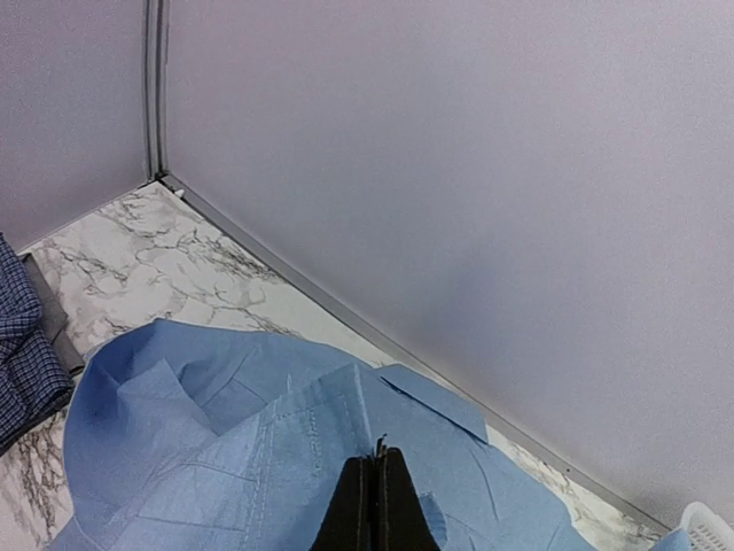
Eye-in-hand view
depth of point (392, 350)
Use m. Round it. 0.49 m
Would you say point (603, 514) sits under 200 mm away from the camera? no
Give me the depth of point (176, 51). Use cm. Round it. 48 cm
